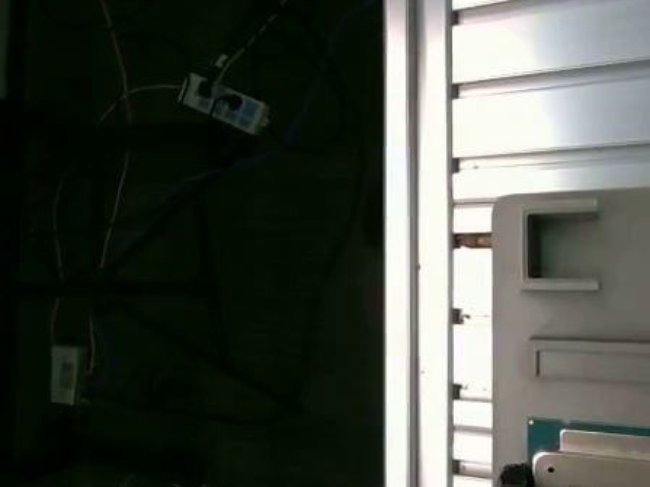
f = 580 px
The scene depth at the point at (x=471, y=307) is 0.247 meters.
The range from the camera to the point at (x=255, y=425) is 1.152 meters.
The Euclidean distance from the point at (x=471, y=307) to the point at (x=255, y=307) measures 0.943 meters.
